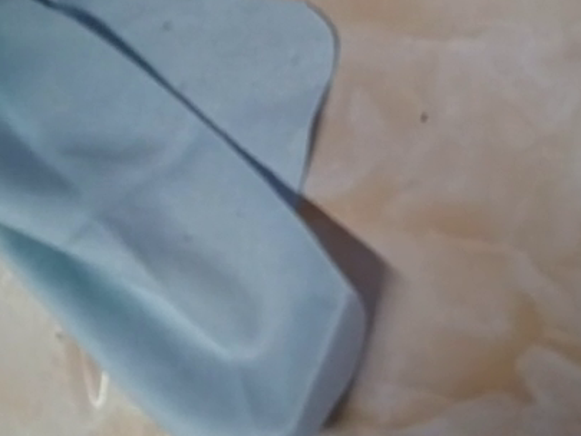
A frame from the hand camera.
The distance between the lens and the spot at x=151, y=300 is 13.9 cm.
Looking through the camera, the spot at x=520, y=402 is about 12.4 cm away.
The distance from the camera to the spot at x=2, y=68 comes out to 15.3 cm.
